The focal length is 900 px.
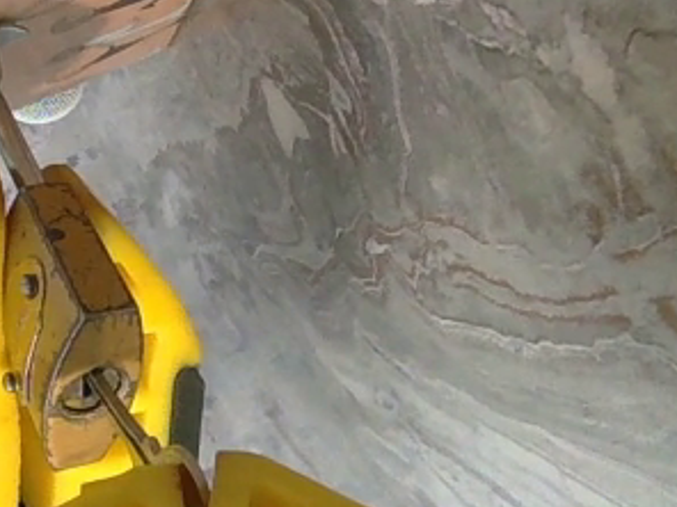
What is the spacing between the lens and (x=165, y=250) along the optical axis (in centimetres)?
48.7

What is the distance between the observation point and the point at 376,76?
0.458 ft

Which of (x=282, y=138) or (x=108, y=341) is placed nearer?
(x=108, y=341)

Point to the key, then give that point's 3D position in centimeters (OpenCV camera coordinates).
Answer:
(126, 423), at (-2.9, 2.3, 12.0)

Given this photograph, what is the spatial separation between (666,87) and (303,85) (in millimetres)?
95

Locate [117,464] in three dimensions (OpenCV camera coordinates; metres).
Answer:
(-0.033, 0.032, 0.135)

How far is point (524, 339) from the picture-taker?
0.135 m

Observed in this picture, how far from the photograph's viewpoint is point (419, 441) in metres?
0.206

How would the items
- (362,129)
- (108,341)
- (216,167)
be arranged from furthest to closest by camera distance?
1. (216,167)
2. (362,129)
3. (108,341)

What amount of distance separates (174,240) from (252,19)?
0.267m

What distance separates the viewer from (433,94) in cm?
12.6

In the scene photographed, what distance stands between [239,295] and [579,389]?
8.68 inches

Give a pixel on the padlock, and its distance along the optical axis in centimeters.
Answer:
[65,311], 10.6 centimeters

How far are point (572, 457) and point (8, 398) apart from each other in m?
0.082

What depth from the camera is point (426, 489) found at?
0.219m

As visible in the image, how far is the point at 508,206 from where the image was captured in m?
0.122

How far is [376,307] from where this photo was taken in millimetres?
191

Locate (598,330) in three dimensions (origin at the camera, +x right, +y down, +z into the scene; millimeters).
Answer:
(31, 9, 116)

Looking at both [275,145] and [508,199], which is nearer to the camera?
[508,199]
